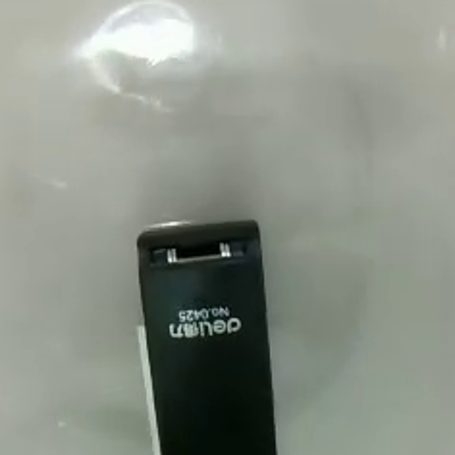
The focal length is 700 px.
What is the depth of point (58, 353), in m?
0.202
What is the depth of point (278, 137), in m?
0.180
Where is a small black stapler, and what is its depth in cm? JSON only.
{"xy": [216, 436], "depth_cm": 16.2}
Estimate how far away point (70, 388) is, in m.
0.206
